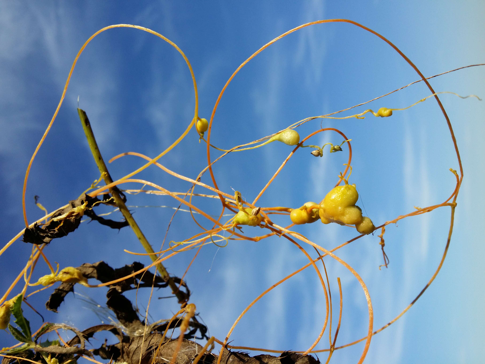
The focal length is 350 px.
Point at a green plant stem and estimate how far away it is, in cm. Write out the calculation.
Pixel: (122, 206)
Edges: (77, 109), (179, 302)
Apparent size = √((179 - 77)² + (302 - 109)²) = 218 px
Real size ≈ 4.3 cm
Distance = focal length × real size / apparent size = 350 × 4.3 / 218 = 6.9 cm
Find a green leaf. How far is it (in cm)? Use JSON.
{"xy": [21, 318], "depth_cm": 6.0}
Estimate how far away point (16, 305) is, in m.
0.059
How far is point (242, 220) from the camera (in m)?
0.055
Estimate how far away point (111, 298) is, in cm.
6.8
